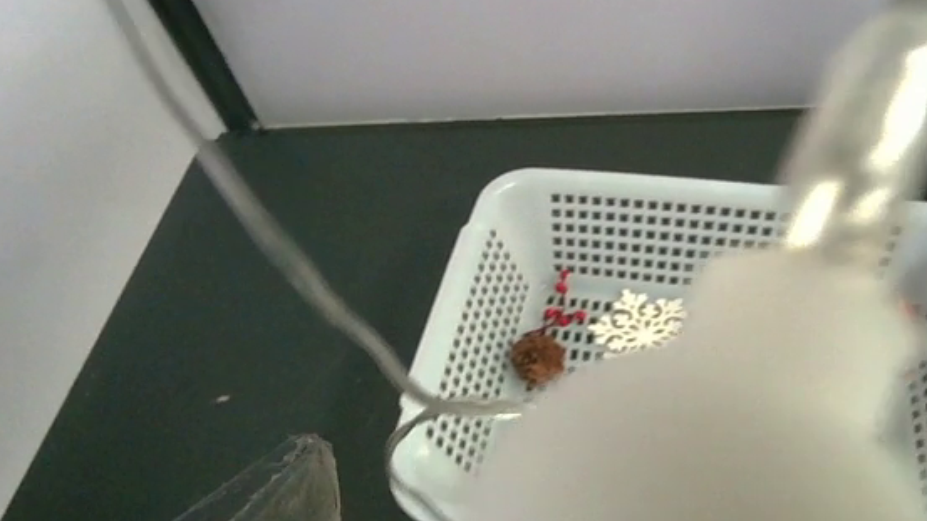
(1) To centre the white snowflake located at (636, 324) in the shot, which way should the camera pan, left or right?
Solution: right
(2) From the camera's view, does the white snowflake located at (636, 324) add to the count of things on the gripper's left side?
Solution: no
